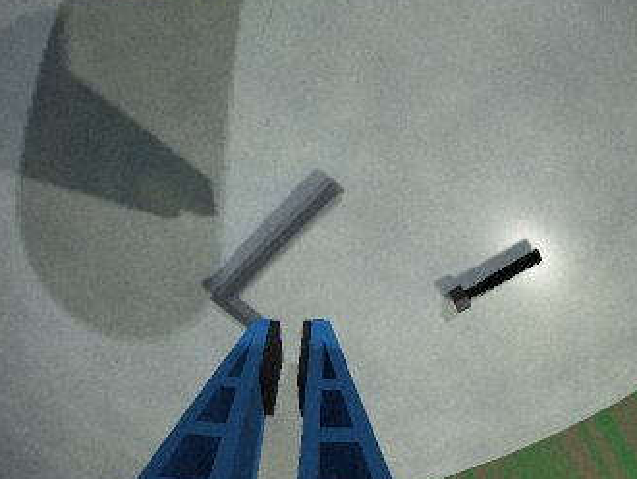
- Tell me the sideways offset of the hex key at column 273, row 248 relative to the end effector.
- left: 1.1 centimeters
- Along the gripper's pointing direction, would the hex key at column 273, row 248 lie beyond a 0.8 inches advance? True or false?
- true
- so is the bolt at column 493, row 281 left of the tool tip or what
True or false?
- false
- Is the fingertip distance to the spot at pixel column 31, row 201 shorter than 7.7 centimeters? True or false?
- false
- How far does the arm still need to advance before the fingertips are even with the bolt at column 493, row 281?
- 4.1 centimeters
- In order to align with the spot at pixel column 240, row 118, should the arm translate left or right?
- left
